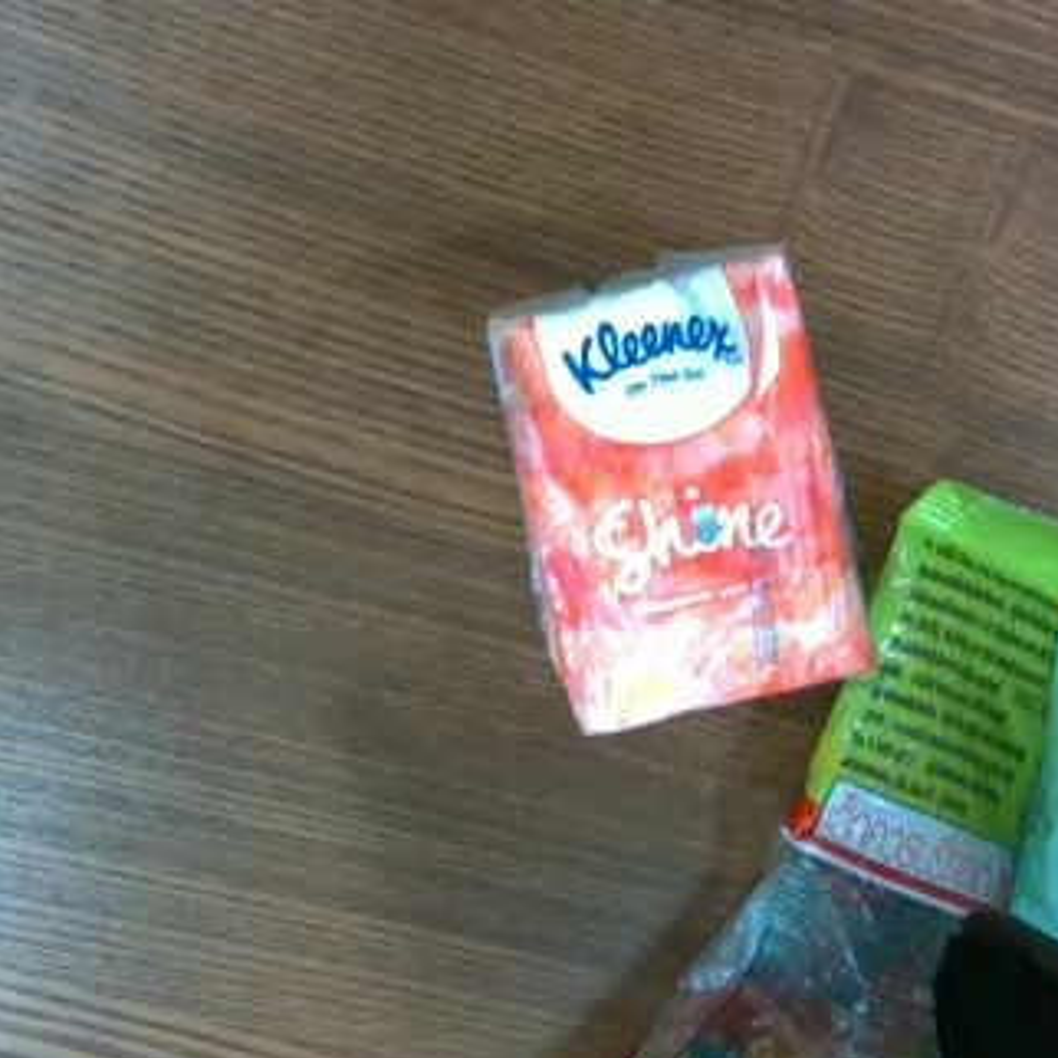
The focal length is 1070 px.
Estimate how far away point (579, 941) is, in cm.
23.2
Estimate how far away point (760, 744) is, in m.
0.22
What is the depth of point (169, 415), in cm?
20.4
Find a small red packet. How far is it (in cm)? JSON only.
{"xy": [691, 553], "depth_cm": 17.9}
